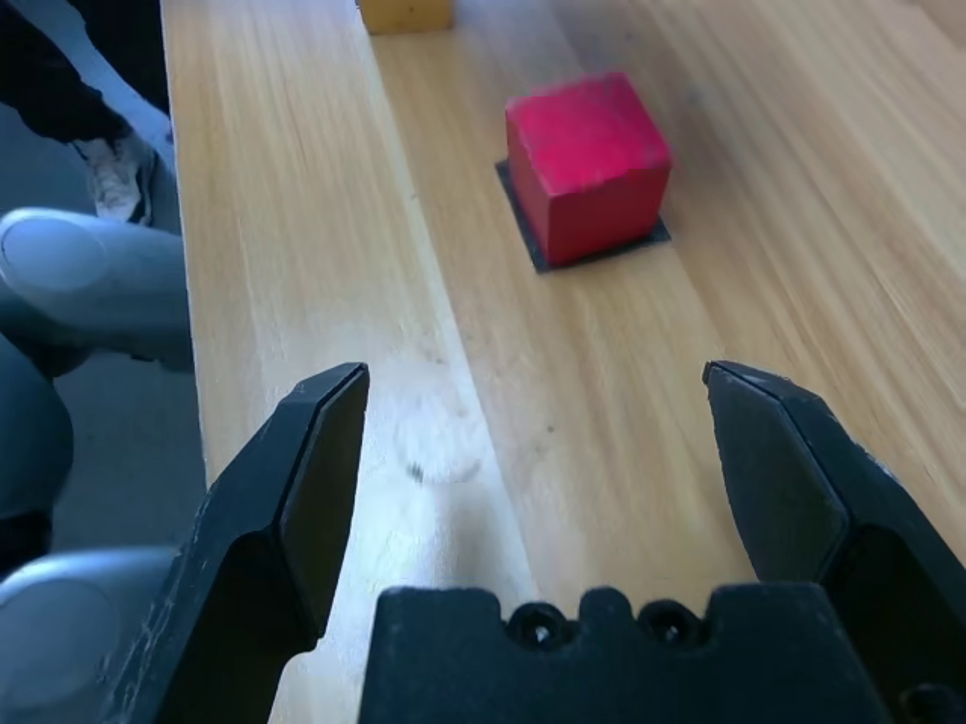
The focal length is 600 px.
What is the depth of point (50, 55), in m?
1.065
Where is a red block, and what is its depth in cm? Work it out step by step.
Pixel: (589, 151)
Edges: (562, 87), (618, 245)
Apparent size = √((618 − 562)² + (245 − 87)²) = 168 px
Actual size ≈ 5.4 cm
Distance = focal length × actual size / apparent size = 600 × 5.4 / 168 = 19.3 cm
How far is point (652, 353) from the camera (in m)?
0.190
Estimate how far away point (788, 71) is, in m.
0.231
